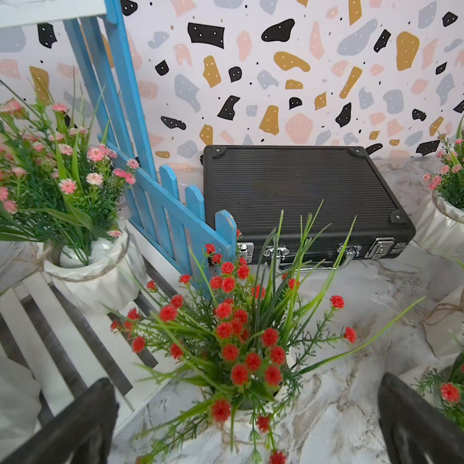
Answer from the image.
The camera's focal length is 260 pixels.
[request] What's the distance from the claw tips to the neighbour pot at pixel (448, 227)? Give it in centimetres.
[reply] about 40.2 cm
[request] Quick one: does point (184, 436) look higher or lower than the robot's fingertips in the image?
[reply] lower
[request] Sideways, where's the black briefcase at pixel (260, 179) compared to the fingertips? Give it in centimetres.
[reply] 2.0 cm right
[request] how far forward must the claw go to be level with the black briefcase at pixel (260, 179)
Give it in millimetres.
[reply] about 326 mm
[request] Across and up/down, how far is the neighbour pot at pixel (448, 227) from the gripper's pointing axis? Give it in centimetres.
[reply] 28.7 cm right and 6.4 cm down
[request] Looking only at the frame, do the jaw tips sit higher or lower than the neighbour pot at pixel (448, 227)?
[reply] lower
